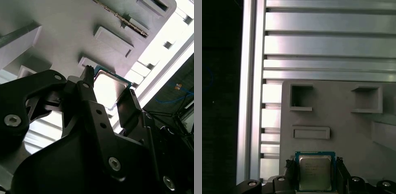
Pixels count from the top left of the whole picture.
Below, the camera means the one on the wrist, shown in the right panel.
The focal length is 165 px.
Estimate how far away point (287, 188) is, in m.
0.095
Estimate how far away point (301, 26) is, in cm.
27.0
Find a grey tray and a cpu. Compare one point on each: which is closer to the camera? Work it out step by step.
Grey tray: pixel (359, 137), depth ≈ 25.6 cm
Cpu: pixel (315, 175), depth ≈ 14.7 cm
Depths: 14.7 < 25.6
Answer: cpu
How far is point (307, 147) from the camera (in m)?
0.256
